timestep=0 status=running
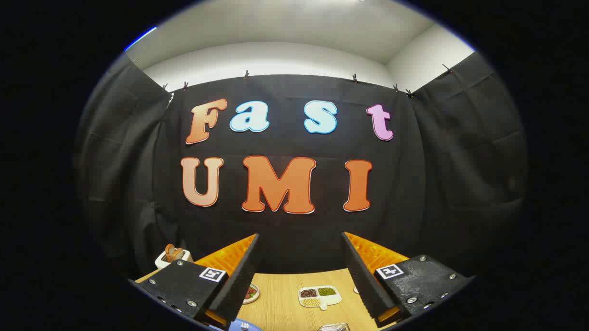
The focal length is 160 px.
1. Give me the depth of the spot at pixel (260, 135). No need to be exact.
31 inches
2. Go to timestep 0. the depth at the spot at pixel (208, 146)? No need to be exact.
31 inches
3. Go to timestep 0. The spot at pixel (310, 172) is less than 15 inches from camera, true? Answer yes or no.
no
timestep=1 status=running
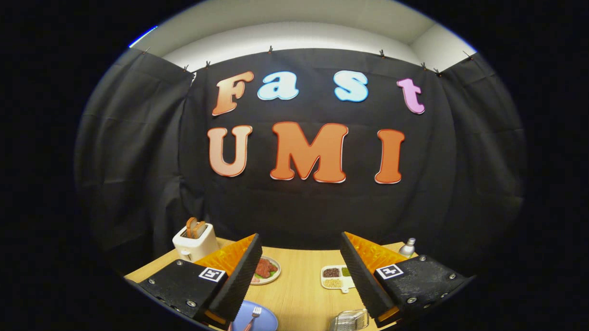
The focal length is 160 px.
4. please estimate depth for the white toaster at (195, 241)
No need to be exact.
15 inches
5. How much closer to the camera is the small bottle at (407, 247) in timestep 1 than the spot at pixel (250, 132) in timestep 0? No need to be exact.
17 inches
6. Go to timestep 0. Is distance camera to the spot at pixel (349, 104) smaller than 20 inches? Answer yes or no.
no
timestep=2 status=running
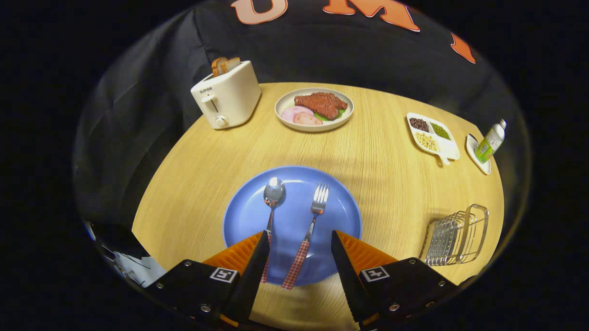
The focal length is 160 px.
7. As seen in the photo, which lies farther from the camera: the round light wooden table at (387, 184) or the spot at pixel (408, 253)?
the round light wooden table at (387, 184)
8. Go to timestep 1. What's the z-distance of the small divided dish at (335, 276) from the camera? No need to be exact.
16 inches
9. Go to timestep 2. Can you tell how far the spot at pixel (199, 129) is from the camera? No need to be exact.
17 inches
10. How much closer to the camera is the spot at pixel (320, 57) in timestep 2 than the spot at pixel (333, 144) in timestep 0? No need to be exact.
12 inches
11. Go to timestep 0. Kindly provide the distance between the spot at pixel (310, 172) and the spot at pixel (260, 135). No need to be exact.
13 inches
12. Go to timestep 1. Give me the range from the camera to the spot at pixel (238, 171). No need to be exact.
32 inches
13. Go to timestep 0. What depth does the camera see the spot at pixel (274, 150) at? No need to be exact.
31 inches
